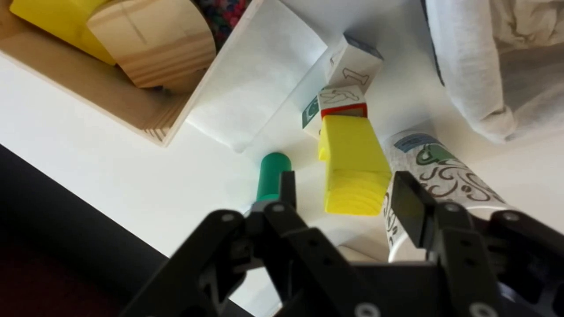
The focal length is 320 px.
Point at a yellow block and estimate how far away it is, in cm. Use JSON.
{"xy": [357, 170], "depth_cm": 16.1}
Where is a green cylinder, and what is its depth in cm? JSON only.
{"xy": [275, 164], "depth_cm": 28.1}
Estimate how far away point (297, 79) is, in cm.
25.5
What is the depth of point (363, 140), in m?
0.18
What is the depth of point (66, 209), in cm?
66.8
